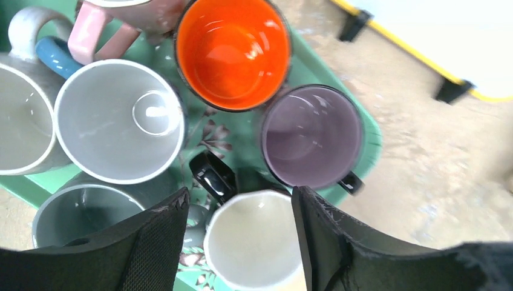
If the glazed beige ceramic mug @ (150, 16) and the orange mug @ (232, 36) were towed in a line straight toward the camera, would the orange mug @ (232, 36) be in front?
No.

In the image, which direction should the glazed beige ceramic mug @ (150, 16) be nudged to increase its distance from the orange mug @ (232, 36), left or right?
Left.

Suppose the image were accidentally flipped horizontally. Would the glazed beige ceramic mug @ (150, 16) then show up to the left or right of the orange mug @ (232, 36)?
Right.

